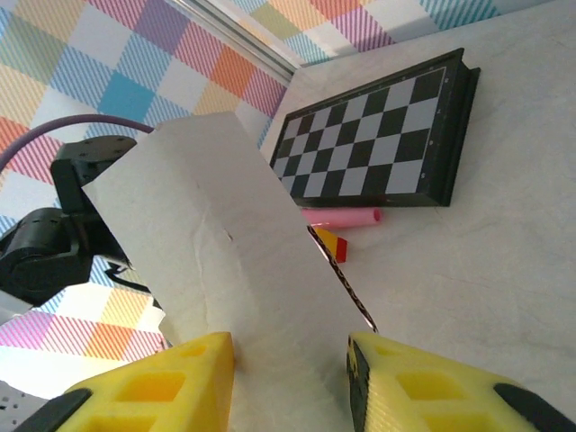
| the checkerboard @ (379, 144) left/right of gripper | Right |
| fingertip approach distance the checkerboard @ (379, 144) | 0.383 m |
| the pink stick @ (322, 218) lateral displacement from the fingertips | Right: 0.052 m |
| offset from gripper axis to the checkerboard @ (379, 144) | Right: 0.120 m, down: 0.044 m |
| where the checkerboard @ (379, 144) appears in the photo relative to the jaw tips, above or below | Above |
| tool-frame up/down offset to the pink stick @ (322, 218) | Down: 0.152 m |
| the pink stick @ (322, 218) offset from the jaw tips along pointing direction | 0.385 m |
